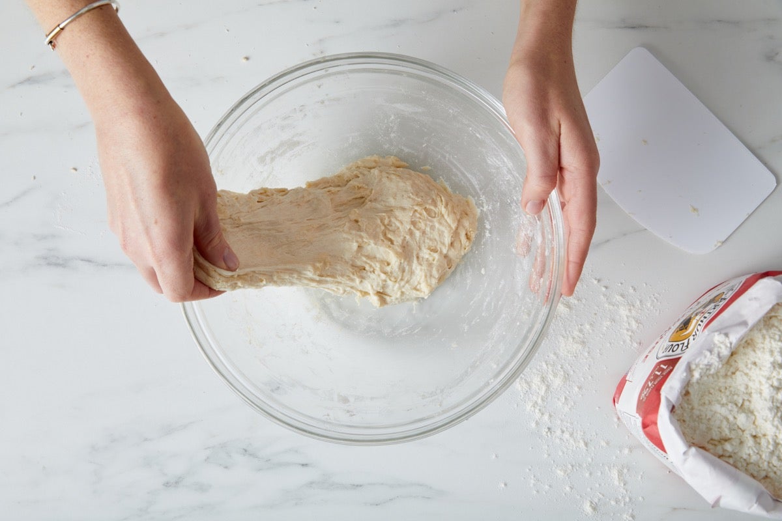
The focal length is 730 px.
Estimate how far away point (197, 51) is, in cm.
54.7
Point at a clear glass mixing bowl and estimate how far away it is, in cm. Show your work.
Position in the image: (348, 334)
Endpoints: (383, 56), (383, 441)
Size in the image = 441 - 56 = 385 px
Actual size ≈ 27.7 cm
Distance from the camera = focal length * actual size / size in the image = 730 * 27.7 / 385 = 52.5 cm
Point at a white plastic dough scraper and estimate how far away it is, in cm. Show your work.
Position in the image: (672, 156)
Endpoints: (606, 77), (732, 231)
Size in the image = sqrt((732 - 606)^2 + (231 - 77)^2) = 199 px
Actual size ≈ 15.2 cm
Distance from the camera = focal length * actual size / size in the image = 730 * 15.2 / 199 = 55.8 cm
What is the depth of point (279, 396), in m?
0.53
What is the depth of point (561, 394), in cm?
54.7
